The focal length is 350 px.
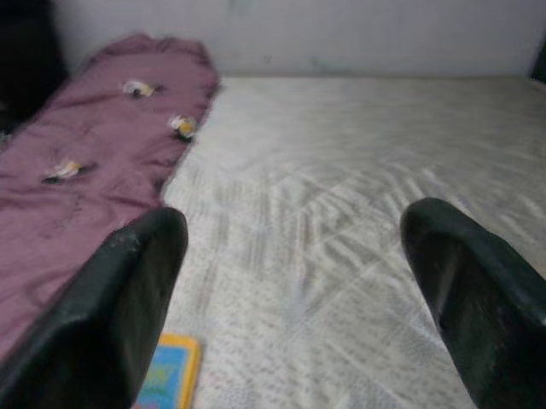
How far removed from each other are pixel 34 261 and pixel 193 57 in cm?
90.7

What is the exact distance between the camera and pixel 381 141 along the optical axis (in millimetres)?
901

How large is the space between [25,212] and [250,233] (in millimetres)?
411

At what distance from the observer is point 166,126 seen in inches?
35.15

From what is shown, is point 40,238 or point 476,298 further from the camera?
point 40,238

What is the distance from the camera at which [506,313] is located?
2.45 inches

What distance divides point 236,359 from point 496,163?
0.75 meters

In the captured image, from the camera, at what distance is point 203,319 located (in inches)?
18.66

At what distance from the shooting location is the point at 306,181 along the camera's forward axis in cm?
74.7

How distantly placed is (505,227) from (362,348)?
387mm

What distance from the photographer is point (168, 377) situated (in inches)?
15.83

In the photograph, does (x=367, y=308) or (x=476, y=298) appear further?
(x=367, y=308)

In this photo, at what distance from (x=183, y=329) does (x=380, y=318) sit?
267 mm

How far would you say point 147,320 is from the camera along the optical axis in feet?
0.25

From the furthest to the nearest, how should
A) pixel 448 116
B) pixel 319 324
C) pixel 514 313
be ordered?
pixel 448 116
pixel 319 324
pixel 514 313

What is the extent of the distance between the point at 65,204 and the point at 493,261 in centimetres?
71.0

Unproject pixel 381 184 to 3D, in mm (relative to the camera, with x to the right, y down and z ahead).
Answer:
(227, -42, 739)

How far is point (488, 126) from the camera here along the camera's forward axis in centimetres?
98.2

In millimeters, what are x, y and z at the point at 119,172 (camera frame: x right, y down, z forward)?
(-318, -64, 708)

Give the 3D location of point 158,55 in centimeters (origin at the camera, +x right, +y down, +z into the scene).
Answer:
(-40.5, -51.6, 120.3)

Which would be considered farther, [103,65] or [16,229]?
[103,65]

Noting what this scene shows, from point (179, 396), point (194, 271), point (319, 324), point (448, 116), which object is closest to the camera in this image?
point (179, 396)

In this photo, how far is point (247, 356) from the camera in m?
0.43
